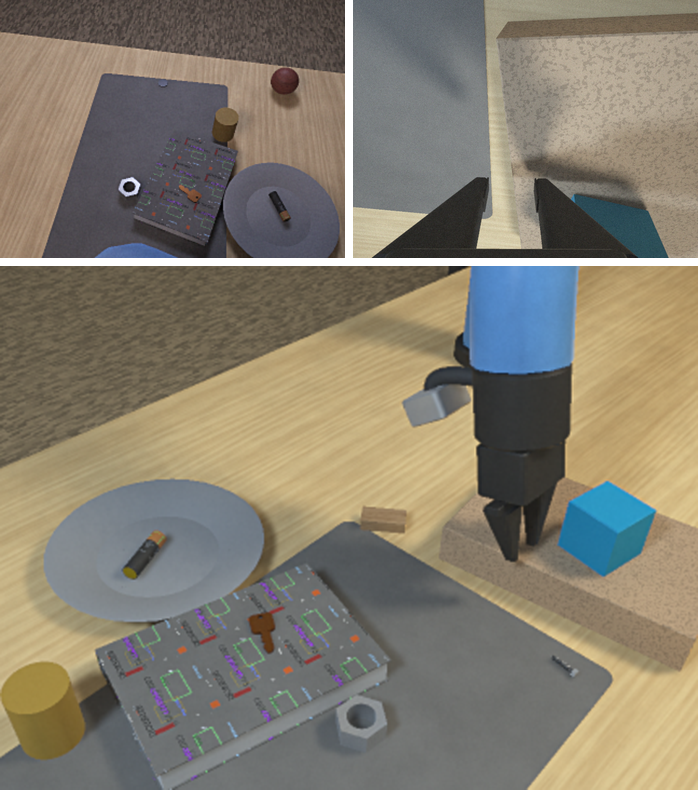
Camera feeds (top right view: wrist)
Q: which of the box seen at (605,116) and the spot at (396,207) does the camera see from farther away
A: The spot at (396,207) sits farther back.
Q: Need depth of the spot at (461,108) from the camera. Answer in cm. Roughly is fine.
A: That's 15 cm.
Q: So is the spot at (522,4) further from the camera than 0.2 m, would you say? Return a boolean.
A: false
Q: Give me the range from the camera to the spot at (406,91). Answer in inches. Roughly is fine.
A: 6 in.
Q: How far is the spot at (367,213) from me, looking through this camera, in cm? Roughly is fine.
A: It's roughly 23 cm from the lens.
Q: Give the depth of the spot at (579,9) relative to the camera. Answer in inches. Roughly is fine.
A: The spot at (579,9) sits about 4 in away.
